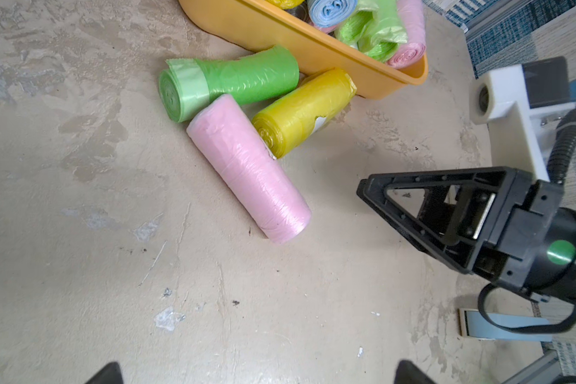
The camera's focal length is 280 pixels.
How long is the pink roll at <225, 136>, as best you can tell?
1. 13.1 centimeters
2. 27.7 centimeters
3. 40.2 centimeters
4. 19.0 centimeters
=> 1
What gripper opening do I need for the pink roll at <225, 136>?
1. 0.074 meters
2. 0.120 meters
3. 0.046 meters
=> 3
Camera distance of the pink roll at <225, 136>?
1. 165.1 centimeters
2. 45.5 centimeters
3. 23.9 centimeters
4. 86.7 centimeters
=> 3
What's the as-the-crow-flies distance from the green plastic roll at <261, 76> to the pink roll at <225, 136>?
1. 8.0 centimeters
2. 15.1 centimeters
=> 1
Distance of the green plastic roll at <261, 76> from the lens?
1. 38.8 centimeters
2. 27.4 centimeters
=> 2
